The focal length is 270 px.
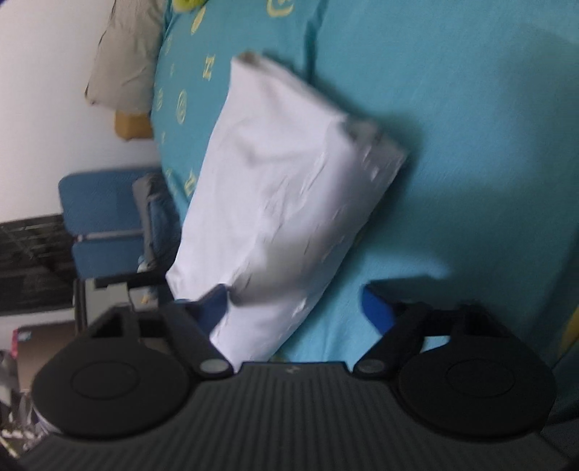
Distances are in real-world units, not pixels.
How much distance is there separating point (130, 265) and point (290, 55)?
1624 mm

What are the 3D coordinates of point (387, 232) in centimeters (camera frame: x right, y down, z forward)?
(5.1, 0.4, 14.2)

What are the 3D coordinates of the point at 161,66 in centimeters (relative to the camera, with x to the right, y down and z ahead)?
(-46.5, -55.8, 74.1)

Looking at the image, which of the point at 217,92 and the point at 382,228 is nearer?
the point at 382,228

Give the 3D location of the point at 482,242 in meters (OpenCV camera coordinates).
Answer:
(0.084, 0.008, 0.098)

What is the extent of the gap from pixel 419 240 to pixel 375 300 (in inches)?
1.55

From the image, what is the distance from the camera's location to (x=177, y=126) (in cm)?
54.8

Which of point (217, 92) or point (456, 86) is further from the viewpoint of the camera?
point (217, 92)

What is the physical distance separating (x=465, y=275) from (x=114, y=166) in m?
1.475

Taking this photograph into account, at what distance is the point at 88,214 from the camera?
112.7 centimetres

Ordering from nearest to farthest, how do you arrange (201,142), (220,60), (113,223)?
(220,60) < (201,142) < (113,223)

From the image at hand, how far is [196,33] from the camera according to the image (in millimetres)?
422

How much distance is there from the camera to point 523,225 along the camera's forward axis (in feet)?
0.268

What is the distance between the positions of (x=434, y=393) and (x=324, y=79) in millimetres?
181

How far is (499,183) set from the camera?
89mm

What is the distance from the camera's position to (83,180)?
104.1 centimetres

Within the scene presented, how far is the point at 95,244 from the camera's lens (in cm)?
125.1

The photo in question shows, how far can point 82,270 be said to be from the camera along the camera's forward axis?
4.170 ft

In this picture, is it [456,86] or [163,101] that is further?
[163,101]

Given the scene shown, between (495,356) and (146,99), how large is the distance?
3.827 feet

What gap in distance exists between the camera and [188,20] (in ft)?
1.611

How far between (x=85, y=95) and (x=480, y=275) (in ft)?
4.397

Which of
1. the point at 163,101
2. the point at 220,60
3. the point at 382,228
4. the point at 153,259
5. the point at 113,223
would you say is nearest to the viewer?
the point at 382,228
